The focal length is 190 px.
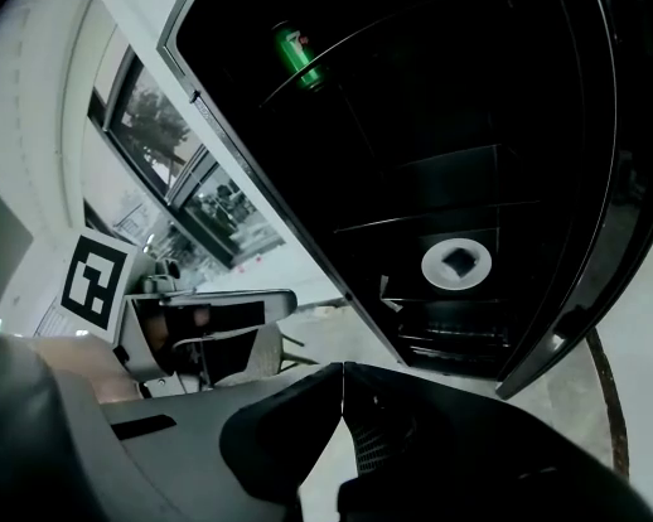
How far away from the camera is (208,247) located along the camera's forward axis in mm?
1379

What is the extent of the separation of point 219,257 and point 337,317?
105.1cm

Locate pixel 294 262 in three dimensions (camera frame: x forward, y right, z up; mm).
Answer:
(944, -160, -9)

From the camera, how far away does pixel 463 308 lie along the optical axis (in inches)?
19.84

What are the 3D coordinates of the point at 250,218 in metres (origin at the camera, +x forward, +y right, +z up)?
(1.272, -0.527, 0.293)

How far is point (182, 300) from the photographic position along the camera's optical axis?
12.1cm

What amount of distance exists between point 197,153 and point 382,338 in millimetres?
1237

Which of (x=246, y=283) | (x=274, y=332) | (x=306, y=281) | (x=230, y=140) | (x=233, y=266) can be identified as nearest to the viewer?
(x=230, y=140)

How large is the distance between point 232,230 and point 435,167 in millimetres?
1400

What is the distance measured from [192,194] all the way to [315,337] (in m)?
1.218

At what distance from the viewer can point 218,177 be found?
39.94 inches

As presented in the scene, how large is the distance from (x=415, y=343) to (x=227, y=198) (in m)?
1.304

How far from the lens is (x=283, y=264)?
1.011 meters

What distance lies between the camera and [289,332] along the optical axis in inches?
46.23

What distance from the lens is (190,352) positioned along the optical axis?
0.473 feet

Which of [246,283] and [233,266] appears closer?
[246,283]

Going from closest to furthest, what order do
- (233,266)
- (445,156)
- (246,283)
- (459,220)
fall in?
(445,156) → (459,220) → (246,283) → (233,266)

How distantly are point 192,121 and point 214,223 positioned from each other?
0.959 m

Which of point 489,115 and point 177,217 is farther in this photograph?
point 177,217

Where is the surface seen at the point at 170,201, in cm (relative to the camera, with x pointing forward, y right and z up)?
(114.2, -110.7, 43.0)

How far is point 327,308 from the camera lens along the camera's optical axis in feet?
3.512

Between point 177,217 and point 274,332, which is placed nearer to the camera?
point 274,332

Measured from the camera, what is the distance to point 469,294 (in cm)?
31.6
